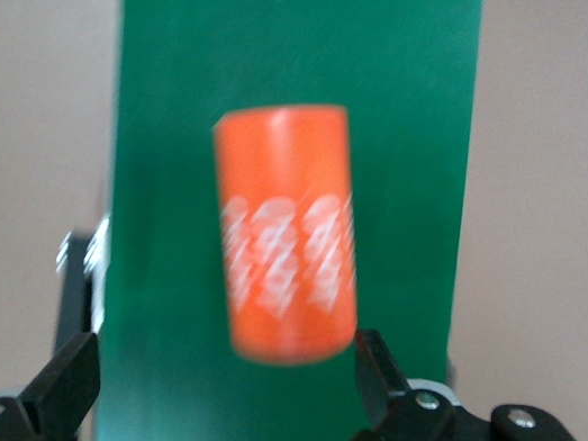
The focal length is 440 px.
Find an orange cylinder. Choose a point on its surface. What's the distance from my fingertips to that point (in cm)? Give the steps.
Where the fingertips would meet: at (230, 340), depth ~ 16.4 cm
Orange cylinder: at (286, 233), depth ~ 14.2 cm
Forward = object depth - fingertip depth = 14.2 - 16.4 = -2.2 cm
Right of the fingertips ~ 2.0 cm
Down from the fingertips ~ -4.4 cm
Total distance = sqrt(forward**2 + right**2 + down**2) = sqrt((-2.2)**2 + 2.0**2 + (-4.4)**2) = 5.3 cm
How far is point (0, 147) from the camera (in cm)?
24.0
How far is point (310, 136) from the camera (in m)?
0.144
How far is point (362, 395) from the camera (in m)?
0.141
